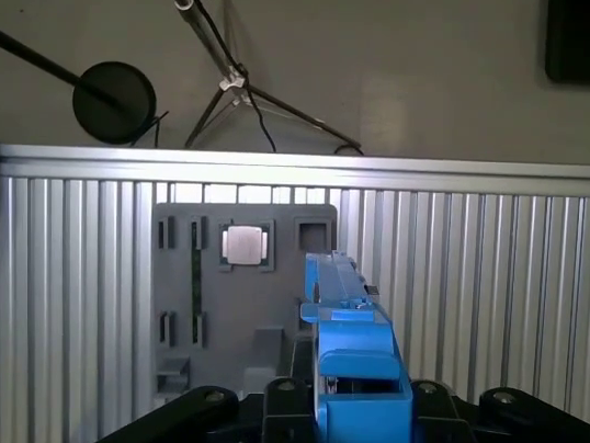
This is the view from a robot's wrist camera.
1. Is the point at 246,406 nearer the camera than the point at 148,248 is?
A. No
B. Yes
B
2. Distance, the point at 577,183 to the point at 553,24?
A. 232 centimetres
B. 106 centimetres
C. 507 centimetres
B
3. What's the distance to the point at 260,234 from the camera position?
A. 49 centimetres
B. 91 centimetres
C. 321 centimetres
D. 171 centimetres
A
4. In the actual world, the point at 260,234 is how far from the point at 122,13?
A. 71 centimetres
B. 109 centimetres
C. 167 centimetres
B
5. Which is farther out, the point at 577,183 or the point at 553,24?
A. the point at 577,183
B. the point at 553,24
B
6. What's the z-distance of the point at 236,345 from the camera?
A. 24 centimetres
B. 49 centimetres
B
